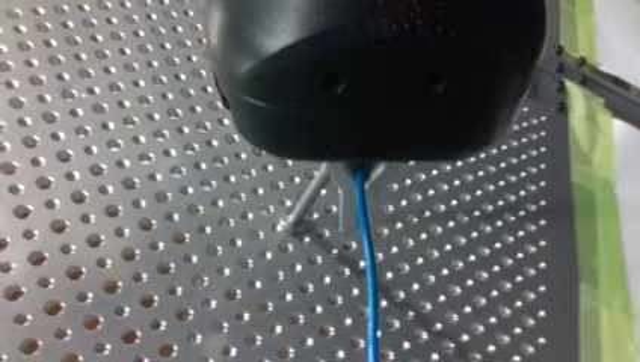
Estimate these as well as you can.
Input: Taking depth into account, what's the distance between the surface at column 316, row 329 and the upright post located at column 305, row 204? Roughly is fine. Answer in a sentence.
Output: The straight-line distance between the surface at column 316, row 329 and the upright post located at column 305, row 204 is 7 centimeters.
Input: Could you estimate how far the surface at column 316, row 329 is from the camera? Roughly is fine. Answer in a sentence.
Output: The photo places the surface at column 316, row 329 at a depth of 27 centimeters.
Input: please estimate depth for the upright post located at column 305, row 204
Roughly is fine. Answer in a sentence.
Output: In camera coordinates, the upright post located at column 305, row 204 has a depth of 27 centimeters.
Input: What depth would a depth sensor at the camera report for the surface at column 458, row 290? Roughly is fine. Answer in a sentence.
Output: Relative to the camera, the surface at column 458, row 290 sits at a depth of 32 centimeters.
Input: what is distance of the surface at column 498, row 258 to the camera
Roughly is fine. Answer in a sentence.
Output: The distance between the camera and the surface at column 498, row 258 comes out to 34 centimeters.
